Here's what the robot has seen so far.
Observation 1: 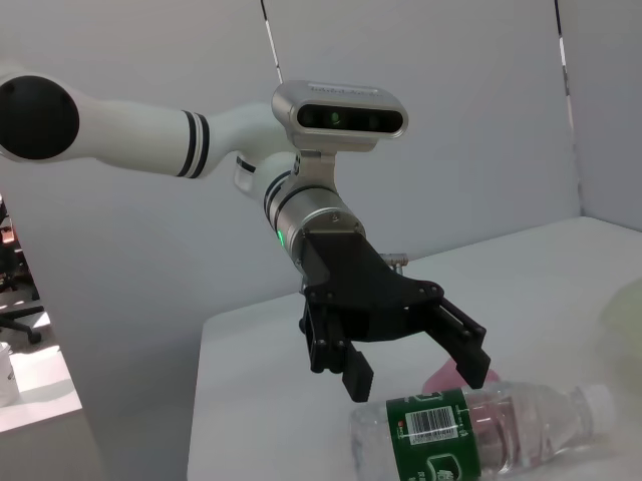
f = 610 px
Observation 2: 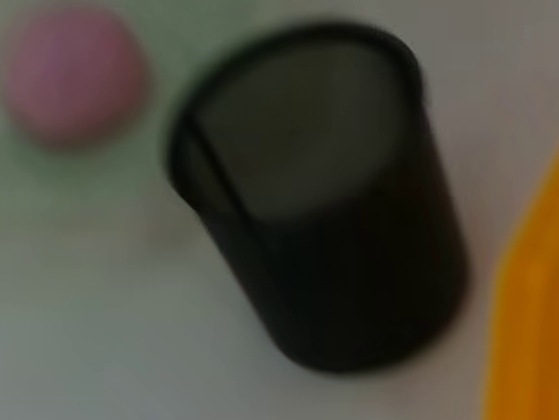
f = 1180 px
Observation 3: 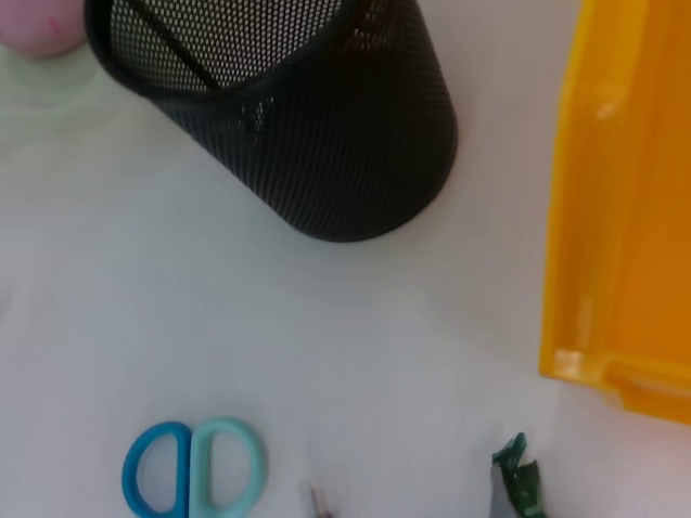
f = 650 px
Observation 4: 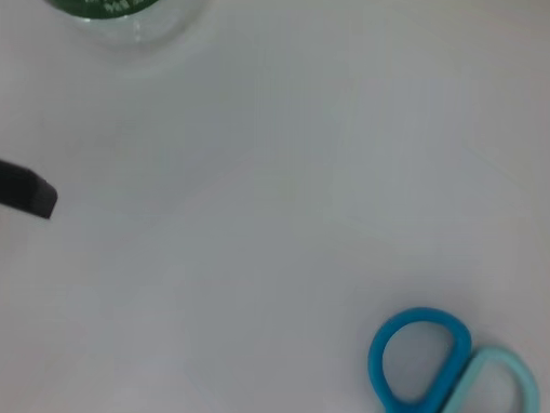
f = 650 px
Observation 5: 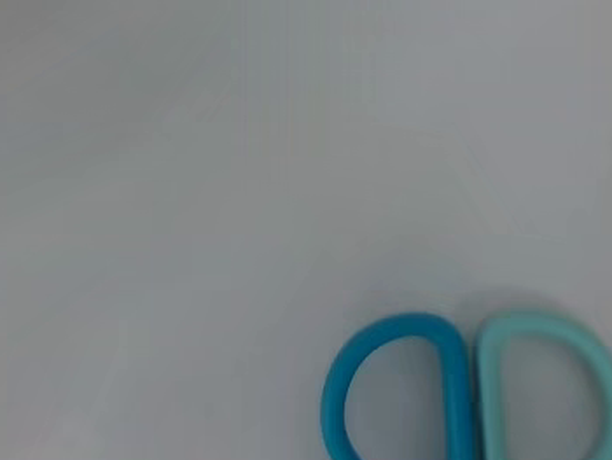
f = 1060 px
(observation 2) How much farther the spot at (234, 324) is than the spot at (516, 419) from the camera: 4.8in.
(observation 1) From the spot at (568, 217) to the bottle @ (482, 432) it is 24.0in.
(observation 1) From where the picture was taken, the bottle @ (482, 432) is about 16.0in away.
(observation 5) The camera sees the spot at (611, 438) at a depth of 7.6in.
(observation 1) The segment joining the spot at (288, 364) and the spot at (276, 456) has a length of 6.5in.
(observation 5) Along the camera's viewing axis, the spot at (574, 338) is 7.6in out.
